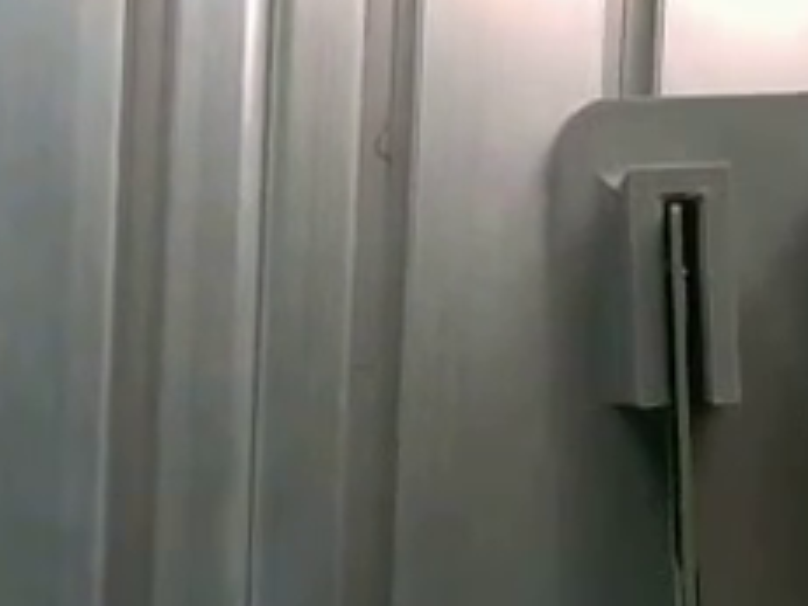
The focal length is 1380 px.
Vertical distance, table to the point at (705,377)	30 mm
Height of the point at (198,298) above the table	0 mm
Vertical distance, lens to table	231 mm
